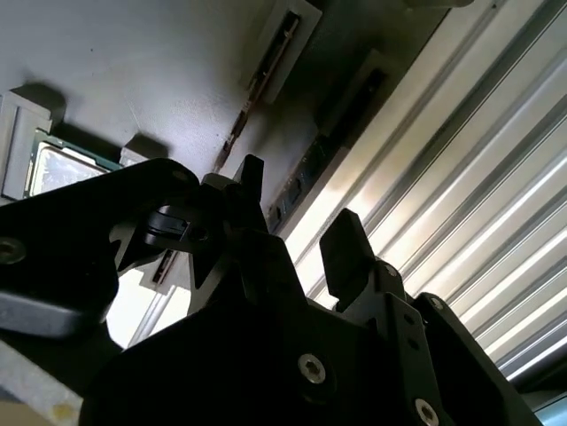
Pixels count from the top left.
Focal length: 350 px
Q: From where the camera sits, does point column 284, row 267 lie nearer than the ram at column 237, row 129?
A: yes
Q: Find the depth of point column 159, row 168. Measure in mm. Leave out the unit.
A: 105
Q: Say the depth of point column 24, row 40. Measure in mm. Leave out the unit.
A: 137
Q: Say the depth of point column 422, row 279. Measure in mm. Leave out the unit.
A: 212
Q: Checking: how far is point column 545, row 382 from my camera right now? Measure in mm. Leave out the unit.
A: 265
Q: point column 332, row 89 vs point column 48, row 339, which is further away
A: point column 332, row 89
